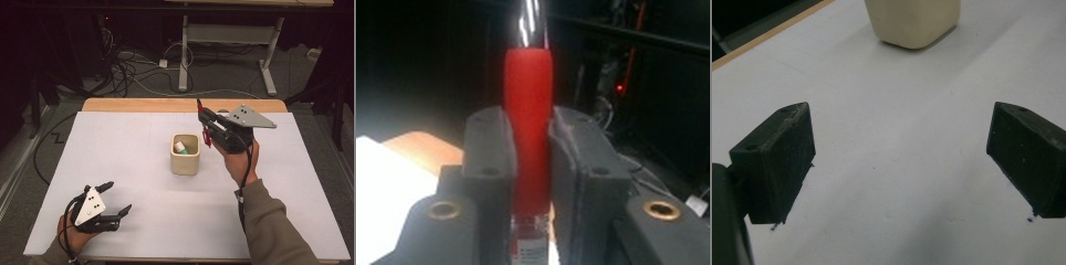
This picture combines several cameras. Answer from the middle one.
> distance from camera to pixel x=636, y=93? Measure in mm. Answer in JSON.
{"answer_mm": 1967}
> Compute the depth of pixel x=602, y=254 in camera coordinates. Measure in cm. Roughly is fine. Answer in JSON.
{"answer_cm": 8}
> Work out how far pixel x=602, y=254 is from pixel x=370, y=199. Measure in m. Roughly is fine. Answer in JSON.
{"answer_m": 0.43}
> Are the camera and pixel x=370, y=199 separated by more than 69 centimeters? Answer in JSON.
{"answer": false}
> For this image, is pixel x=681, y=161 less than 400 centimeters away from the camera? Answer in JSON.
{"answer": true}
